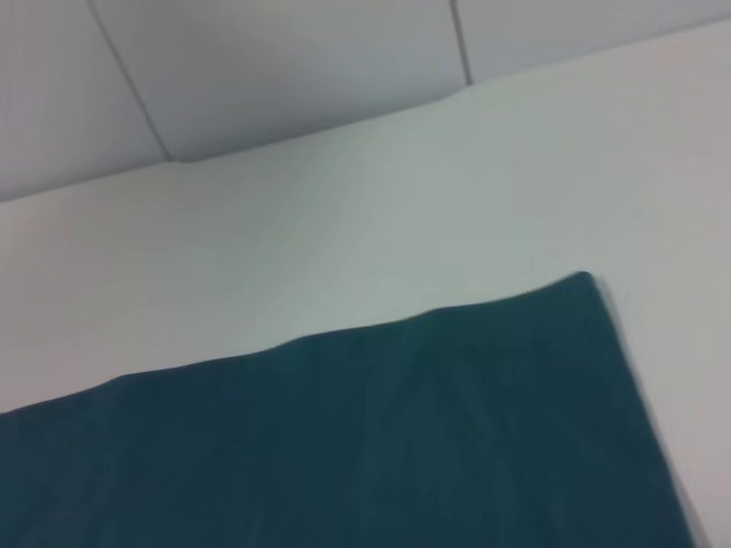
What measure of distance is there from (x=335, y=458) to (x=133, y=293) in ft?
1.066

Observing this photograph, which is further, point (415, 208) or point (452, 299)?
point (415, 208)

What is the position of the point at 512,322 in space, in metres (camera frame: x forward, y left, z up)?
(0.459, -0.093, -0.030)

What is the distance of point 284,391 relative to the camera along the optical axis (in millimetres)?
475

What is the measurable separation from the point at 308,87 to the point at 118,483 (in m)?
0.502

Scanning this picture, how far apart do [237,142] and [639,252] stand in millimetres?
536

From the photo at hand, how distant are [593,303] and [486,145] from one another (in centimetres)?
26.3

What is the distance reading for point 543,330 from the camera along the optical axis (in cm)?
44.4

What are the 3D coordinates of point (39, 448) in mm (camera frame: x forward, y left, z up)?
(509, 243, -125)

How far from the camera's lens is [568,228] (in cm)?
52.4

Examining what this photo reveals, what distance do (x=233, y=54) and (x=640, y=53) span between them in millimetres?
436

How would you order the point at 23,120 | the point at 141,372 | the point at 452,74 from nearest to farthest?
the point at 141,372
the point at 452,74
the point at 23,120

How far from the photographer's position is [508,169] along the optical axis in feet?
2.031

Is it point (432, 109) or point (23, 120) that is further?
point (23, 120)

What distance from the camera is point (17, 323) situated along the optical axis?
672 millimetres

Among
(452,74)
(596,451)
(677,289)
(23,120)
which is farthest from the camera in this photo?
(23,120)

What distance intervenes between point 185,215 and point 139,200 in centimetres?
10.4

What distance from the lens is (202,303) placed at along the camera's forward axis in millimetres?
600

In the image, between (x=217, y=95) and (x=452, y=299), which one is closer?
(x=452, y=299)

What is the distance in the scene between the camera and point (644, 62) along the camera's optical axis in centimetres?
69.6

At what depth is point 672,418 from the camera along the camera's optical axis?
1.200 ft

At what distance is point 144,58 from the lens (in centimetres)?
80.5

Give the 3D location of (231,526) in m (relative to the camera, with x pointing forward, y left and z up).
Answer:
(0.397, 0.080, -0.143)
